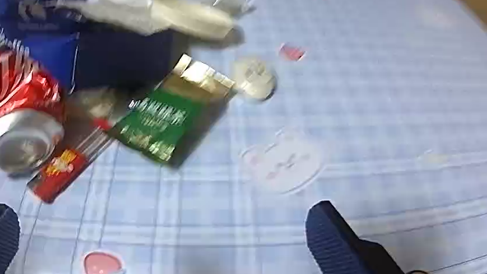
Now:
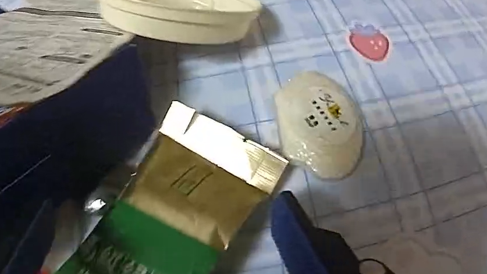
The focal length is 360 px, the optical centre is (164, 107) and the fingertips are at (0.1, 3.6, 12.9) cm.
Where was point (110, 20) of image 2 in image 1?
[159, 15]
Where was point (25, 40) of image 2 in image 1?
[117, 14]
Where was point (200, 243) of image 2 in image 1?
[194, 101]
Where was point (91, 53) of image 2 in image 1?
[153, 26]
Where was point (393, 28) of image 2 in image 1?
[310, 46]
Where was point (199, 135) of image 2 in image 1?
[193, 71]
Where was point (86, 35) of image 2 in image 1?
[149, 19]
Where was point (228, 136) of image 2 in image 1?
[208, 72]
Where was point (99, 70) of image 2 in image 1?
[157, 34]
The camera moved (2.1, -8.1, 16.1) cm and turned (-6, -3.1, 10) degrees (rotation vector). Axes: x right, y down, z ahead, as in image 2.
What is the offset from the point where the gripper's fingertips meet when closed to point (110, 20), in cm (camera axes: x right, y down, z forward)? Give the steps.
In image 1: (159, 15)
Lens distortion: small
Without the rotation = (159, 15) rotated by (6, 3.1, -10) degrees = (159, -26)
Shift in x = 159 - 110 = 49 px
Pixels from centre = 159 - 164 = -5 px
Depth = (focal length · move right - pixels from centre · move ahead) / shift = (360 · 2.1 - (-5) · 16.1) / 49 = (756 - (-80.5)) / 49 = 836.5 / 49 = 17.1 cm
Right of the camera ≈ -2.7 cm
Down from the camera ≈ -4.3 cm
Offset = (right, down, depth) - fingertips = (-2.7, -4.3, 17.1) - (0.1, 3.6, 12.9) = (-2.8, -7.9, 4.2) cm
If I closed now, would that point be between the fingertips? no
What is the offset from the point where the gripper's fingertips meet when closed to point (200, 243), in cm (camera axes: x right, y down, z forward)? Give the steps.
In image 1: (194, 101)
Lens distortion: small
Without the rotation = (194, 101) rotated by (6, 3.1, -10) degrees = (209, 56)
Shift in y = 56 - 243 = -187 px
Pixels from centre = 56 - 107 = -51 px
Depth = (focal length · move down - pixels from centre · move ahead) / shift = (360 · (-8.1) - (-51) · 16.1) / (-187) = (-2916 - (-821.1)) / (-187) = -2094.9 / (-187) = 11.2 cm
Right of the camera ≈ 1.2 cm
Down from the camera ≈ 4.5 cm
Offset = (right, down, depth) - fingertips = (1.2, 4.5, 11.2) - (0.1, 3.6, 12.9) = (1.1, 0.9, -1.7) cm
If I closed now, would that point be between the fingertips? yes
